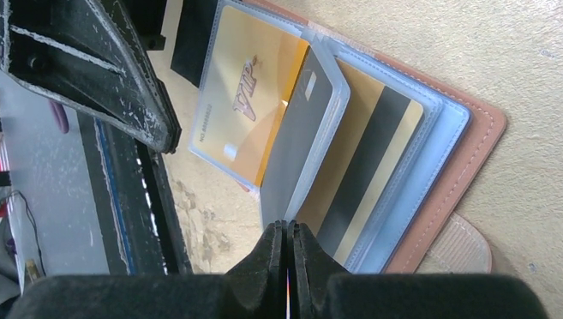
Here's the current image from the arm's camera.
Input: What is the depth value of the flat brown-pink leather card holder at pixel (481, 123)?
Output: 13.2 cm
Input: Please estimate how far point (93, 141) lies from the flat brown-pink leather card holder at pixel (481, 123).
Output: 36.9 cm
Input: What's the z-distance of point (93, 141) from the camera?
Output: 38.7 cm
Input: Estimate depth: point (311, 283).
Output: 8.1 cm
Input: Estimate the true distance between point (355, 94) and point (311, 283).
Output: 9.3 cm
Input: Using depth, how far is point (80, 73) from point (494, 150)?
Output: 16.9 cm
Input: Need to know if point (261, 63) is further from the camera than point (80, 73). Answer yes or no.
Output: Yes
